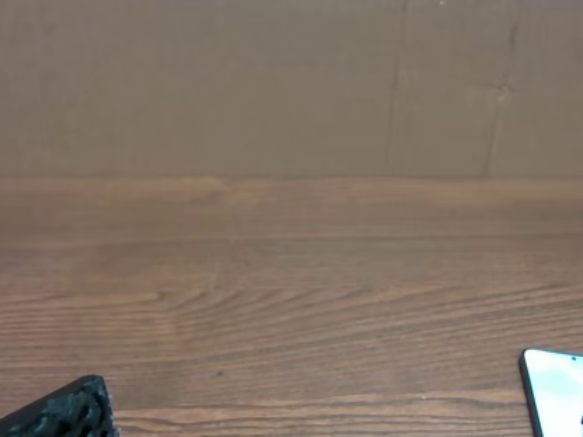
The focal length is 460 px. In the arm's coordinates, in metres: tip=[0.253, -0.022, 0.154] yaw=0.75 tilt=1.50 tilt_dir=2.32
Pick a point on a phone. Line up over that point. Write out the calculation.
Phone: pixel (561, 373)
Spot straight below the gripper: below the image
Offset right in the image ≈ 0.171 m
Offset up in the image ≈ 0.166 m
Image right, in the arm's axes = (cos(yaw), sin(yaw)) = (cos(0.75), sin(0.75)) = (0.732, 0.682)
Image up, in the arm's axes = (-sin(yaw), cos(yaw)) = (-0.682, 0.732)
Move = offset right * image right + offset up * image up = 0.171 * (0.732, 0.682) + 0.166 * (-0.682, 0.732) = (0.012, 0.238) m
New position = tip + move = (0.253, -0.022) + (0.012, 0.238) = (0.265, 0.216) m
Distance to move = sqrt(0.012^2 + 0.238^2) = 0.238 m
Lined up before moving (within 0.02 m)? 0.238 >= 0.02, so no
